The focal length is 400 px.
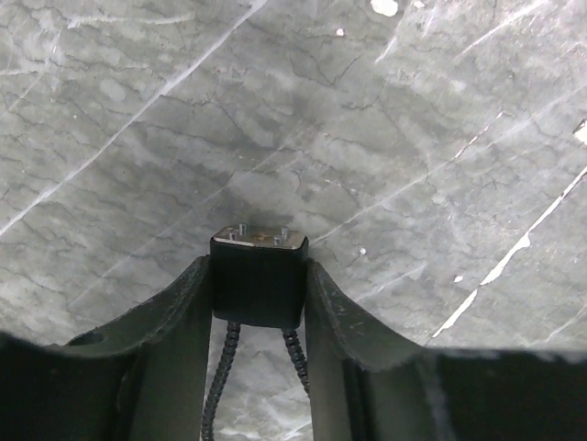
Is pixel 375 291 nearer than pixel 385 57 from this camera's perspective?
No

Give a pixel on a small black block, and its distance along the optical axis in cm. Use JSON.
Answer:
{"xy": [259, 294], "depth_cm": 13.9}

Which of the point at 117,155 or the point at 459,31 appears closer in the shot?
the point at 459,31

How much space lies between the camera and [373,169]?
0.14 m

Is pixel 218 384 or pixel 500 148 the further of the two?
pixel 218 384

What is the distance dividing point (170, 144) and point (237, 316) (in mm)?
68

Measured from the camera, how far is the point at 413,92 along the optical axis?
0.13 m

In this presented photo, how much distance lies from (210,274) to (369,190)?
62 millimetres

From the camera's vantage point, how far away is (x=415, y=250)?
0.15 metres

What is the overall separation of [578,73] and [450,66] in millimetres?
38

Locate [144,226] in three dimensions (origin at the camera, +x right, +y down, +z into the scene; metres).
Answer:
(-0.060, 0.002, 0.156)

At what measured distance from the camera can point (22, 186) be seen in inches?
6.22

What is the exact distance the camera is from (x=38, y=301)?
0.17 meters

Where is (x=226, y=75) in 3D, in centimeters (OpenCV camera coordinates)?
(-2.3, -5.0, 13.7)

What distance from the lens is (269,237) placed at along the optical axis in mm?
141

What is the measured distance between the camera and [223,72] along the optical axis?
5.38 inches

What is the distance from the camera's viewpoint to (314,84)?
0.441 feet
